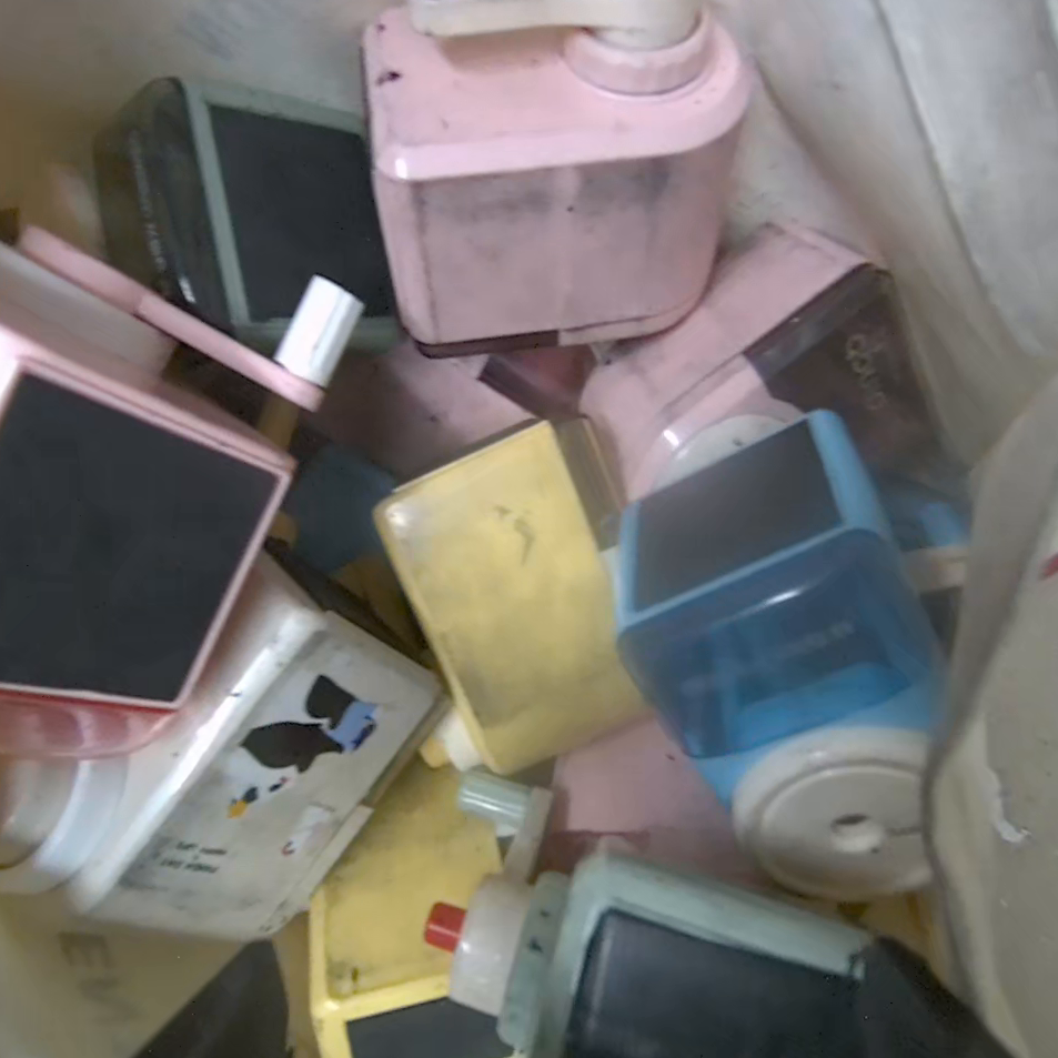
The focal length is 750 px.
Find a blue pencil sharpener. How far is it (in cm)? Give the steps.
Position in the image: (777, 642)
Opposite edges: (678, 738), (928, 619)
Size in the image = √((928 − 678)² + (738 − 619)²) = 277 px
Physical size ≈ 5.3 cm
Distance from the camera = focal length × physical size / size in the image = 750 × 5.3 / 277 = 14.4 cm
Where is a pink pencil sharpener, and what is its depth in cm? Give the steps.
Position in the image: (555, 69)
Opposite edges: (370, 126), (741, 126)
Size in the image = 741 − 370 = 371 px
Physical size ≈ 7.9 cm
Distance from the camera = focal length × physical size / size in the image = 750 × 7.9 / 371 = 16.0 cm
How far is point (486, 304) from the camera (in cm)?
18.3
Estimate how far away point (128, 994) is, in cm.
16.4
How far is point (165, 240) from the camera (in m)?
0.162
